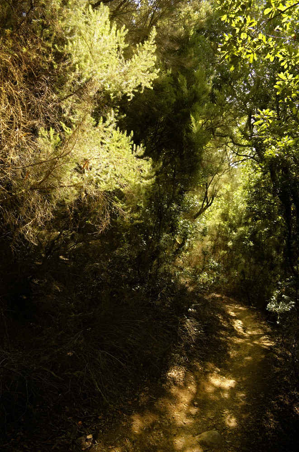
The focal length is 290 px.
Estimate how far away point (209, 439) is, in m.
3.705
